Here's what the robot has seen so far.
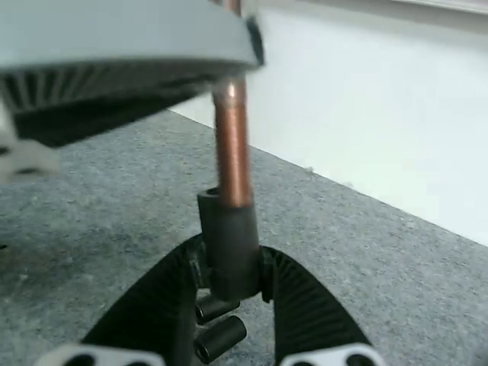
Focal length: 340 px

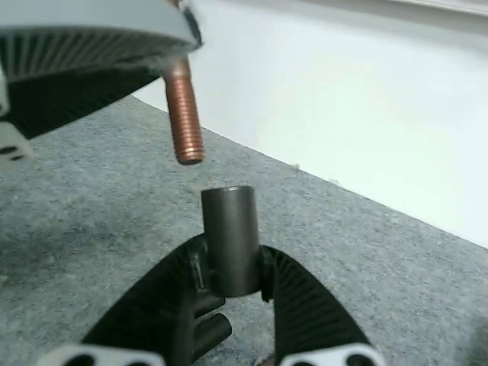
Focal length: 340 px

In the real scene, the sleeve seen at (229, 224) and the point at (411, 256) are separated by 32 cm, point to point.
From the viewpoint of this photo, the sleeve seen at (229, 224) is 12 cm away.
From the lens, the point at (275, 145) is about 54 cm away.
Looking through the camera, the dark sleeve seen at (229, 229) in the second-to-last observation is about 11 cm away.
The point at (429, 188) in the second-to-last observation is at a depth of 43 cm.
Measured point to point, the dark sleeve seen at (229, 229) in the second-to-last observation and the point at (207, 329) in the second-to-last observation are 16 cm apart.
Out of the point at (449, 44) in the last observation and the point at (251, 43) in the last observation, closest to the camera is the point at (449, 44) in the last observation.
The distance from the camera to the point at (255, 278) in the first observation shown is 11 cm.
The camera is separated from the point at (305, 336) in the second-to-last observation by 8 cm.
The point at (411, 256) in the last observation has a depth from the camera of 37 cm.
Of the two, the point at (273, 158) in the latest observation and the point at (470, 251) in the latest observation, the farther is the point at (273, 158) in the latest observation.
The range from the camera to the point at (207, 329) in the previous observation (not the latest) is 24 cm.
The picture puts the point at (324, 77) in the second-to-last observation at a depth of 47 cm.
